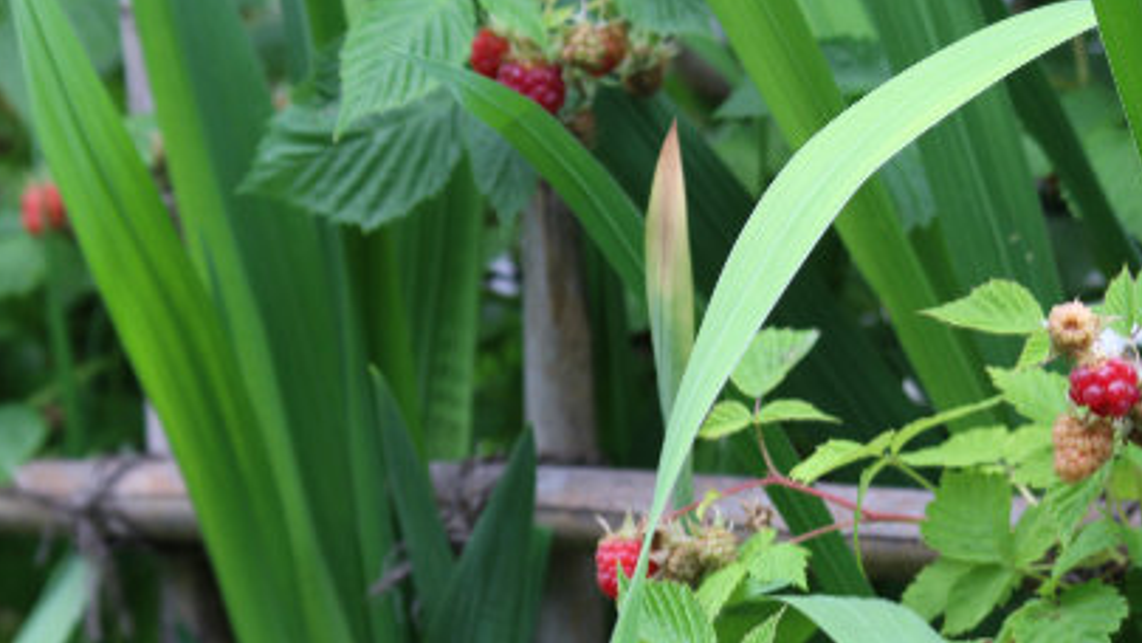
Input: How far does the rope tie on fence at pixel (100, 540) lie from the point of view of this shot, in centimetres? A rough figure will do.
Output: 111 centimetres.
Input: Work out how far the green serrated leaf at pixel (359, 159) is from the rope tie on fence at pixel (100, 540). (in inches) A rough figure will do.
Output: 11 inches.
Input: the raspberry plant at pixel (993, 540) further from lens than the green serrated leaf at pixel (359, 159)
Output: No.
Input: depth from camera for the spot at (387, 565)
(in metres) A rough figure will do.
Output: 0.99 metres.
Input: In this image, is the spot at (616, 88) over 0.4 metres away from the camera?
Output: Yes.
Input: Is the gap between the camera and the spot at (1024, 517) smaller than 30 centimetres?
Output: No.
